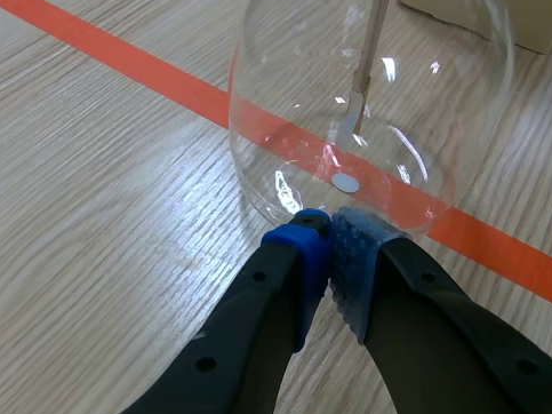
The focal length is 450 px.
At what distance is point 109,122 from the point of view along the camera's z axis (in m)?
0.21

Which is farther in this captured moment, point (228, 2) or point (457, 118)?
point (228, 2)

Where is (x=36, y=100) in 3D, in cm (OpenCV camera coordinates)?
(-11.4, -5.1, 21.8)

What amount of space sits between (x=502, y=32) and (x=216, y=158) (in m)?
0.18

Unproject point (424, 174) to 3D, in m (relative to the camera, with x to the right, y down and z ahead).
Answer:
(0.072, -0.016, 0.216)

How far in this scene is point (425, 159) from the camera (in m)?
0.23

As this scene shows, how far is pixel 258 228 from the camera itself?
0.18 meters

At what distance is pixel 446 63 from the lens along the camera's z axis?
0.784 ft

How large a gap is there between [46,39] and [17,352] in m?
0.17

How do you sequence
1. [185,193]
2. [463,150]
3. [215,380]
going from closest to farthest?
1. [215,380]
2. [185,193]
3. [463,150]

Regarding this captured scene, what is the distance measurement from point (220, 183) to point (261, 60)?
0.11m

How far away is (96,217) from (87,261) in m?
0.02

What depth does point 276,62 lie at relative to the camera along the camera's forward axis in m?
0.27

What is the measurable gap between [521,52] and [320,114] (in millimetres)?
123

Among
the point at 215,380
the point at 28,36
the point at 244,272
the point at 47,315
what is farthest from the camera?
the point at 28,36

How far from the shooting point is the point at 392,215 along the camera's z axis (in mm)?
208

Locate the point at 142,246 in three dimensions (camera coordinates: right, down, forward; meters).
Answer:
(-0.051, 0.015, 0.175)

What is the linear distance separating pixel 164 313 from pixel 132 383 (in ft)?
0.08

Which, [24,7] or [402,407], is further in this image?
[24,7]

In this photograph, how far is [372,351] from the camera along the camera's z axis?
0.435 ft

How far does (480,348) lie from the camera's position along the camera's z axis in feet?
0.27

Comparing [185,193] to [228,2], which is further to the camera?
[228,2]

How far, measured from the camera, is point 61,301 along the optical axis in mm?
162
